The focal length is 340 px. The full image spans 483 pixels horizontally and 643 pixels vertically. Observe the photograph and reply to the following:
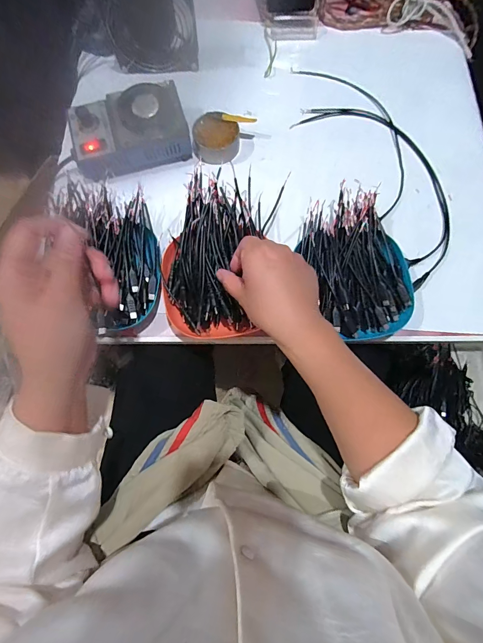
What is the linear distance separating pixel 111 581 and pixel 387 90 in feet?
2.254

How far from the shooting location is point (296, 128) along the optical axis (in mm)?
493

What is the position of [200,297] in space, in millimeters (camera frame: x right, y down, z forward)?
(-47, -28, 393)

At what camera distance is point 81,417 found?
297 mm

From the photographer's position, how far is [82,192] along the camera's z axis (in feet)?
1.396

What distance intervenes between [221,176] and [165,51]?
249 millimetres

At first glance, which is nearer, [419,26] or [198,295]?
[198,295]

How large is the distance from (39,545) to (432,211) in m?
0.563

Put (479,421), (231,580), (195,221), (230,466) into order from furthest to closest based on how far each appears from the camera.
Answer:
(479,421)
(230,466)
(195,221)
(231,580)

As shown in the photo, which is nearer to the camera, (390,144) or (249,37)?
(390,144)

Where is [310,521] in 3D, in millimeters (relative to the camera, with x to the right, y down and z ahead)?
(67, 193, 332)

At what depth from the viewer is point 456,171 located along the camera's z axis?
0.473 meters

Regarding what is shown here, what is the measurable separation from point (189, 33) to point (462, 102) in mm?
411

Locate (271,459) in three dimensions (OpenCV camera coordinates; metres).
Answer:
(0.039, 0.184, 0.456)

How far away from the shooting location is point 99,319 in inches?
15.26

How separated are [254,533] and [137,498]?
0.191 meters

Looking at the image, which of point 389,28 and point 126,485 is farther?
point 389,28

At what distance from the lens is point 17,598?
10.09 inches

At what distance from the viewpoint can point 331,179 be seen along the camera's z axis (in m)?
0.470

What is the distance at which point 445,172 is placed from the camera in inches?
18.71

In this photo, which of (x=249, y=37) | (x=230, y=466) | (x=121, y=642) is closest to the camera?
(x=121, y=642)

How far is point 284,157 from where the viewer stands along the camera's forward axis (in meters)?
0.484

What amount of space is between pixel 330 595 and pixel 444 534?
0.096 m
